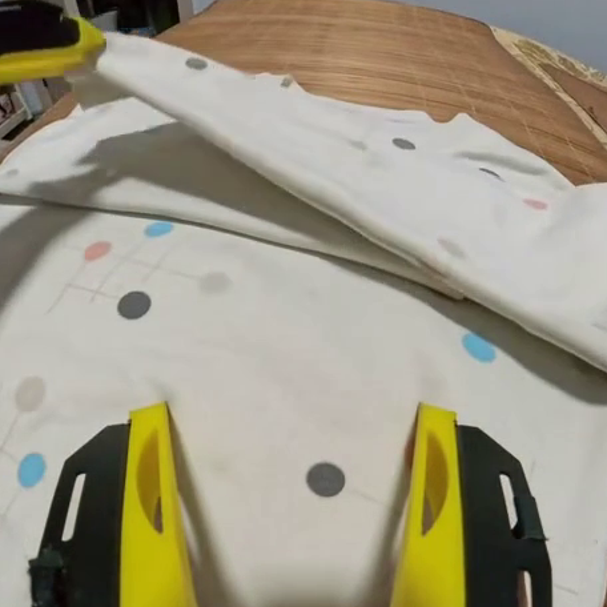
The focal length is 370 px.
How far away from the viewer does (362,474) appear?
0.190 metres

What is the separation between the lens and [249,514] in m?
0.174

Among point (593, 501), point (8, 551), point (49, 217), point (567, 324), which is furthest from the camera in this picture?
point (49, 217)

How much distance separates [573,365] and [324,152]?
0.951 ft

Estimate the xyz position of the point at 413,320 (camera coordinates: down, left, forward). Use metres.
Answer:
(0.009, -0.077, 0.258)

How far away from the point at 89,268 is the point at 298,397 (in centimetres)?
21.4

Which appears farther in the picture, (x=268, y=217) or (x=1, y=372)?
(x=268, y=217)

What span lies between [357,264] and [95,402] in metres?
0.214

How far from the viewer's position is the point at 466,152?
0.420 m

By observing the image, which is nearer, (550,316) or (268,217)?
(550,316)

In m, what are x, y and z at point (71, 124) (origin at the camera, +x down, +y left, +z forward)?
(-0.276, 0.317, 0.454)

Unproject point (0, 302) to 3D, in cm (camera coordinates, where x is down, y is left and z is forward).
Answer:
(-2.0, 26.5, 26.9)

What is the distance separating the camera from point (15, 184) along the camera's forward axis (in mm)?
380

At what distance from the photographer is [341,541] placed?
166 mm

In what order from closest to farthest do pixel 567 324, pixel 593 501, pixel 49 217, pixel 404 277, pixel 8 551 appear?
pixel 8 551 < pixel 593 501 < pixel 567 324 < pixel 404 277 < pixel 49 217

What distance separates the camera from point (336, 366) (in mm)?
234

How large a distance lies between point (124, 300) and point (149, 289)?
0.021m

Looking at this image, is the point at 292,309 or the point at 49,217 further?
the point at 49,217

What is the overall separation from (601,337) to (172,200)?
370 millimetres

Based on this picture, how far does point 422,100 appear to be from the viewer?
550mm

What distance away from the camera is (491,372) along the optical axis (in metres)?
0.232

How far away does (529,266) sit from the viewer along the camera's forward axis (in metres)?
0.278

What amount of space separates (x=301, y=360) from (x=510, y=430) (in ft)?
0.473
